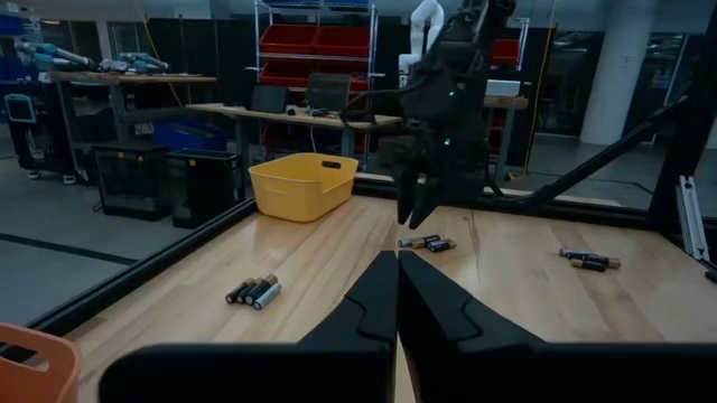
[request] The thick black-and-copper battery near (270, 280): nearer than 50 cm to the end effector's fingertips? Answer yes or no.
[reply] Yes
